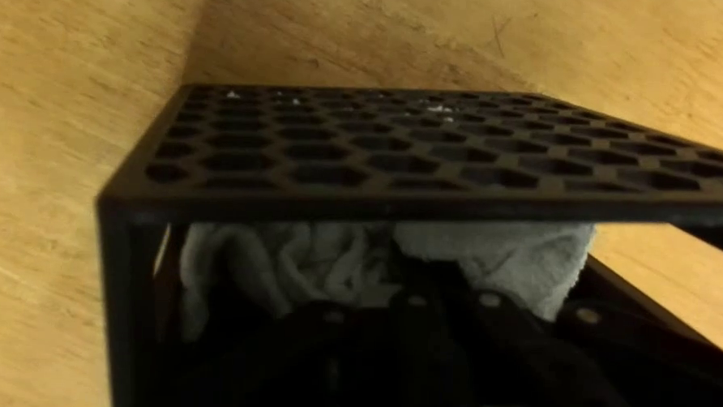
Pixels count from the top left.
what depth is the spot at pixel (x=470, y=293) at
13.7 cm
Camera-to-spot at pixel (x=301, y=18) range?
20.8 cm
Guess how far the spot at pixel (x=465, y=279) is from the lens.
14.4 cm
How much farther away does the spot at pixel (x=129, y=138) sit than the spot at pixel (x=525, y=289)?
6.3 cm
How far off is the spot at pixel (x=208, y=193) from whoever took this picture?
8.9 cm
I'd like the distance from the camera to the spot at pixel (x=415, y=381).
9.5 cm
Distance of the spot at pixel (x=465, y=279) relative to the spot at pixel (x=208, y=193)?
7.6 cm
